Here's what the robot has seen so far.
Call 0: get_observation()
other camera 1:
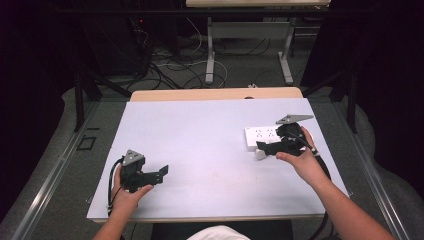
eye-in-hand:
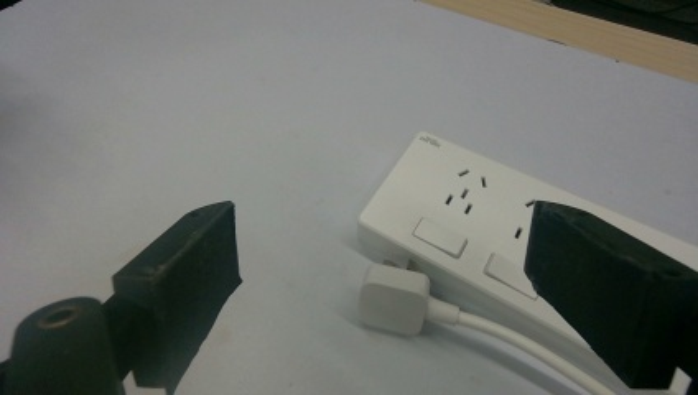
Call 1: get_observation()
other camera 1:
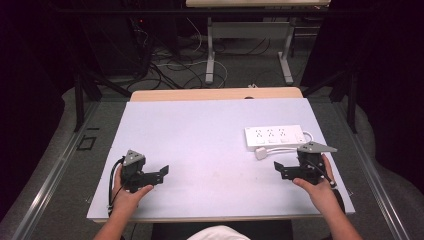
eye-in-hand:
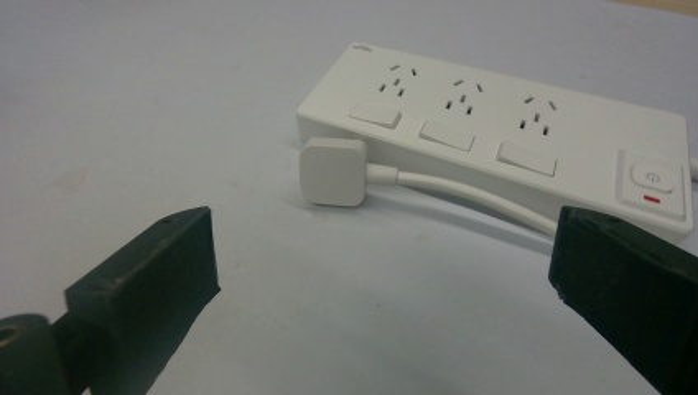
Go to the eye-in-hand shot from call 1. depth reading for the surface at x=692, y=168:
7.9in
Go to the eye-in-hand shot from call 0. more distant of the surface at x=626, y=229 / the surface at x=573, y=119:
the surface at x=573, y=119
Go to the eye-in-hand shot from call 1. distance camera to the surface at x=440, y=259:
7.4in
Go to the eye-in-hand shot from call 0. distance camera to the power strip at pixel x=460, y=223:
8.4in
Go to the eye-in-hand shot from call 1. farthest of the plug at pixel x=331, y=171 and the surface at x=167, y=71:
the surface at x=167, y=71
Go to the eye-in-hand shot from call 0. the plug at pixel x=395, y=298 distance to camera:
7.3in
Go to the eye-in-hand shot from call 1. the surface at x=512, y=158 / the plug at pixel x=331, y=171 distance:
3.8in
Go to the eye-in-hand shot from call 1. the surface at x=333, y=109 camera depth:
8.8in
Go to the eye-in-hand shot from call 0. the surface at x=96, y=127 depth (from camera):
12.2in
